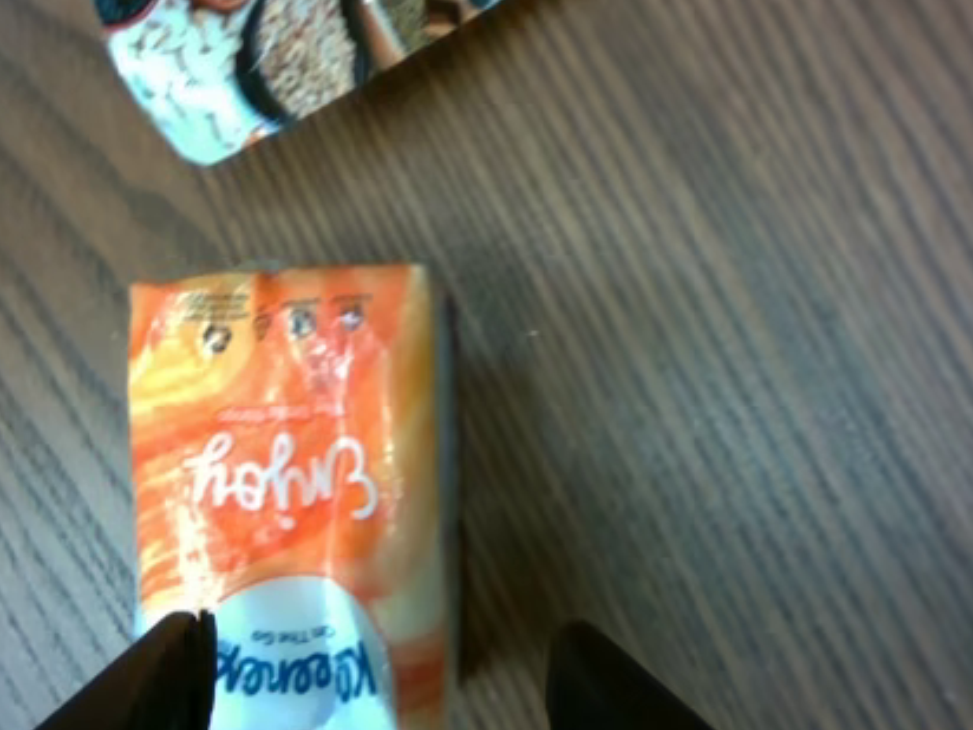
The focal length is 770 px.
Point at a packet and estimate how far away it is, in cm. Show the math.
Location: (289, 362)
Edges: (138, 514), (449, 507)
Span in pixels = √((449 − 138)² + (514 − 507)²) = 311 px
Physical span ≈ 5.1 cm
Distance from the camera = focal length × physical span ÷ span in pixels = 770 × 5.1 ÷ 311 = 12.6 cm
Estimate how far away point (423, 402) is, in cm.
11.7
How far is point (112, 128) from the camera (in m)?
0.158
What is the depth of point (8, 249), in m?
0.162
